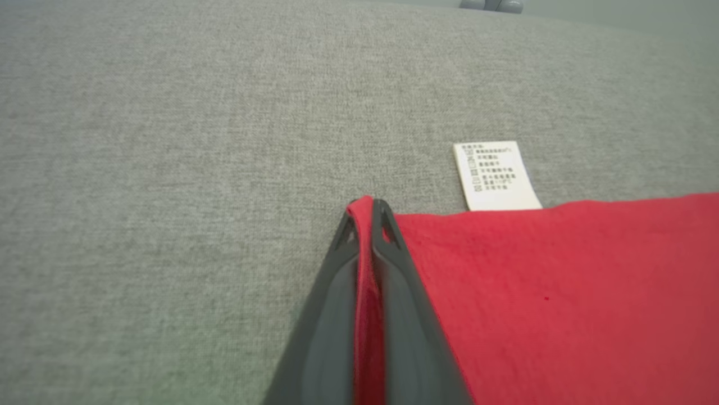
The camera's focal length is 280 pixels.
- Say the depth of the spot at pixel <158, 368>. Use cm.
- 6.9cm
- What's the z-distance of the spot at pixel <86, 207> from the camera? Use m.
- 0.085m
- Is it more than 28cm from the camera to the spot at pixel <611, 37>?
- No
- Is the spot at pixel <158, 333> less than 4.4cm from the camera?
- No
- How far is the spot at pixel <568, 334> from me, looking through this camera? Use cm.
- 7.8cm
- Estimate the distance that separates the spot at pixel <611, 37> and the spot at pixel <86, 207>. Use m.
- 0.283m
